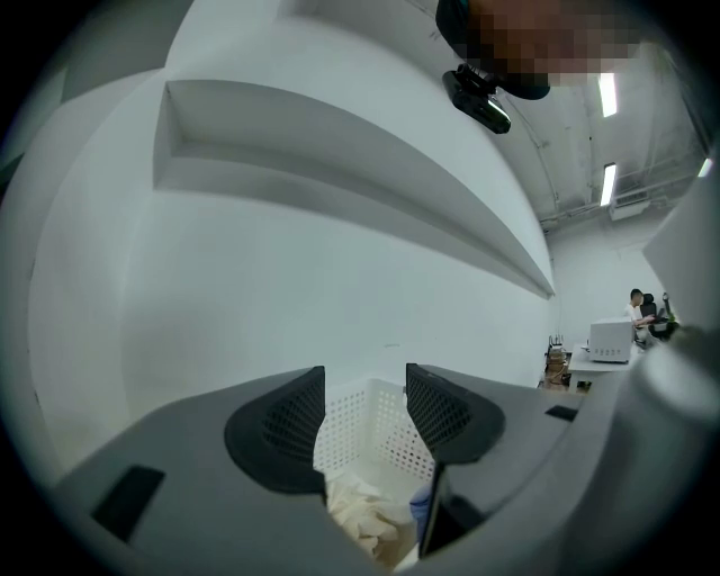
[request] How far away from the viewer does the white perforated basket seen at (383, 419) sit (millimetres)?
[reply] 308
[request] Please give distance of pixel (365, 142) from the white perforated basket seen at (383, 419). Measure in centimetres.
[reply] 59.8
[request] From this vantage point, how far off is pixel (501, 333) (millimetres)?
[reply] 756
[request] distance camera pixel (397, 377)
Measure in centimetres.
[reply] 39.1
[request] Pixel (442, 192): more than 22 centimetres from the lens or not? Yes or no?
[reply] yes
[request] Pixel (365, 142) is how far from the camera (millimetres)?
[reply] 303
